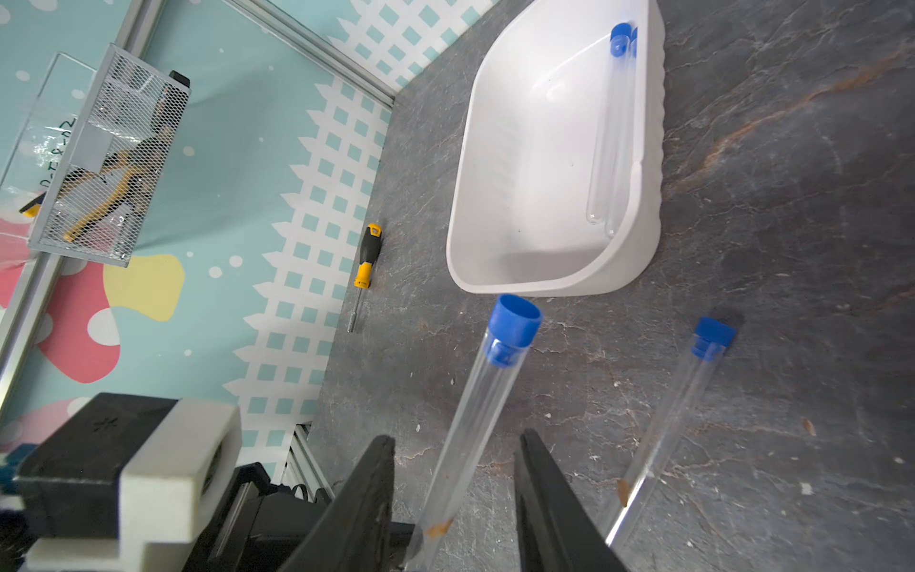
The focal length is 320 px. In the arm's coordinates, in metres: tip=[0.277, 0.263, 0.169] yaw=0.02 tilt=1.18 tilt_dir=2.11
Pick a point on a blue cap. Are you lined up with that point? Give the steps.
Blue cap: at (713, 332)
Spot straight below the gripper: (664, 458)
Offset right in the picture ≈ 0.044 m
Offset up in the picture ≈ 0.057 m
Picture right, in the arm's axes = (cos(yaw), sin(yaw)) = (cos(0.02), sin(0.02)) = (1.000, 0.020)
Picture up, in the arm's axes = (-sin(yaw), cos(yaw)) = (-0.020, 1.000)
Move = offset right × picture right + offset up × picture up = 0.044 × (1.000, 0.020) + 0.057 × (-0.020, 1.000) = (0.043, 0.058) m
New position = tip + move = (0.277, 0.263) + (0.043, 0.058) = (0.320, 0.321) m
Length of the move = √(0.043² + 0.058²) = 0.072 m
Lined up (within 0.02 m)? 0.072 ≥ 0.02, so no
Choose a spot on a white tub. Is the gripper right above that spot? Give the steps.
White tub: at (525, 245)
Spot straight below the gripper: (664, 458)
Offset right in the picture ≈ -0.073 m
Offset up in the picture ≈ 0.167 m
Picture right, in the arm's axes = (cos(yaw), sin(yaw)) = (cos(0.02), sin(0.02)) = (1.000, 0.020)
Picture up, in the arm's axes = (-sin(yaw), cos(yaw)) = (-0.020, 1.000)
Move = offset right × picture right + offset up × picture up = -0.073 × (1.000, 0.020) + 0.167 × (-0.020, 1.000) = (-0.076, 0.166) m
New position = tip + move = (0.277, 0.263) + (-0.076, 0.166) = (0.201, 0.429) m
Length of the move = √((-0.076)² + 0.166²) = 0.183 m
Lined up (within 0.02 m)? 0.183 ≥ 0.02, so no
